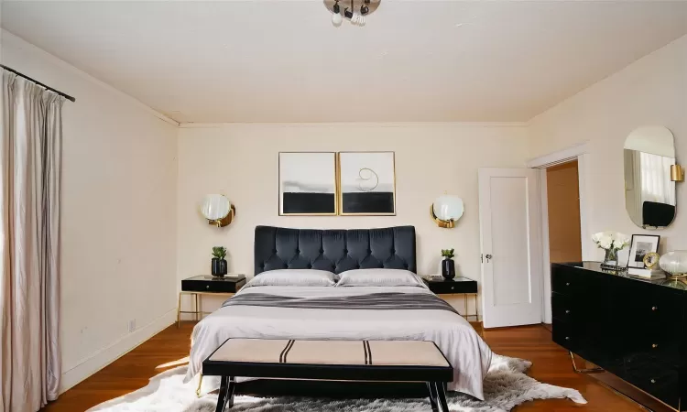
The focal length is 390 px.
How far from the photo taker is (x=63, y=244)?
3.05m

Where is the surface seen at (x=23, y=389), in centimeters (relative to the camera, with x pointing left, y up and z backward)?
(203, -117, -248)

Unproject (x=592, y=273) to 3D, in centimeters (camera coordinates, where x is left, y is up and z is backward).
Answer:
(-190, -52, -298)

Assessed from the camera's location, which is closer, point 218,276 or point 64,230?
point 64,230

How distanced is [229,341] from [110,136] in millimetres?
2373

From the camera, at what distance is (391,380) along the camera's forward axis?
219cm

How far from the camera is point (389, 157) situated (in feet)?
16.3

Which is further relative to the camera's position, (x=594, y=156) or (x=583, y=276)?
(x=594, y=156)

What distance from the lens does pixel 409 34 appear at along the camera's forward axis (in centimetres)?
260

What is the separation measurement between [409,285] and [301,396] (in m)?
1.65

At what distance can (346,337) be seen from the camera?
8.74 feet

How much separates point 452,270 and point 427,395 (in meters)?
2.21

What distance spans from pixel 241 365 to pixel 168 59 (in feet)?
7.56

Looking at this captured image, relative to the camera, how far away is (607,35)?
8.73ft

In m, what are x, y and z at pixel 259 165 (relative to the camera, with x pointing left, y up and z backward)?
(1.07, 0.52, -4.99)

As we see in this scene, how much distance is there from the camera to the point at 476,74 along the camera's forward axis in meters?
3.33

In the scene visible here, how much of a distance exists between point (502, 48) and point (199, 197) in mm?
3851

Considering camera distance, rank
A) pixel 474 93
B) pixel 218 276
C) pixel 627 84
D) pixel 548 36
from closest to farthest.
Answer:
pixel 548 36 → pixel 627 84 → pixel 474 93 → pixel 218 276

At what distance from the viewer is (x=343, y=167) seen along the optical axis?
4.96 m

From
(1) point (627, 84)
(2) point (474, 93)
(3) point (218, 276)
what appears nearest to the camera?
(1) point (627, 84)

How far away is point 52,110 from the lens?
285cm

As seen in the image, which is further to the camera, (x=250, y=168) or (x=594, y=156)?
(x=250, y=168)

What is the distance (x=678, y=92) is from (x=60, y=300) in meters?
4.74
